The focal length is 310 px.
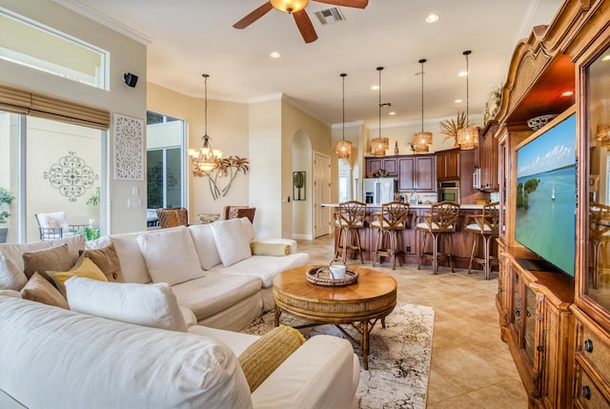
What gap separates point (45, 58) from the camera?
328cm

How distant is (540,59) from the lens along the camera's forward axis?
1.56 m

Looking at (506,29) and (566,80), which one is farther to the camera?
(506,29)

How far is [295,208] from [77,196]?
5301mm

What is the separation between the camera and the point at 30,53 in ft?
10.4

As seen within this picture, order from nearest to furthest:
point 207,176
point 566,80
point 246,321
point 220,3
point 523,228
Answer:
point 566,80
point 523,228
point 246,321
point 220,3
point 207,176

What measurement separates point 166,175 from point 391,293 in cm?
540

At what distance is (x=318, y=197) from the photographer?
8.55m

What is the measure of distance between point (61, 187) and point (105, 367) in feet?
12.2

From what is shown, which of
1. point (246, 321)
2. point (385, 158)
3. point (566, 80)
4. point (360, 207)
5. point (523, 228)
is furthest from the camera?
point (385, 158)

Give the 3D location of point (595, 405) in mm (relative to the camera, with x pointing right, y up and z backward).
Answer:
(1027, -711, -1092)

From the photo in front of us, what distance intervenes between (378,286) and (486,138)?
4605 mm

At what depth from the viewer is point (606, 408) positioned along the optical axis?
1.02 metres

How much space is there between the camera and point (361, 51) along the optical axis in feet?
14.8

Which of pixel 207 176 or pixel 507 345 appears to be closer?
pixel 507 345

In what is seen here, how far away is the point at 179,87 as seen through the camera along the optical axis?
6012 mm

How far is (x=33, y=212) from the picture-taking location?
329 centimetres

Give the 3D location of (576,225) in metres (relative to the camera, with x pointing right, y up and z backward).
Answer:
(1.08, -0.08, -1.23)

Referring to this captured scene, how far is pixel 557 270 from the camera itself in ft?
6.17

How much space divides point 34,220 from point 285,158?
4354mm

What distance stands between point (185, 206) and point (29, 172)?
3.09 metres

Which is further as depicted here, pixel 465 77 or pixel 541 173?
pixel 465 77

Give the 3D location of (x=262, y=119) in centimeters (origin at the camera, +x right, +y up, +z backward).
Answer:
(-93, 185, -673)
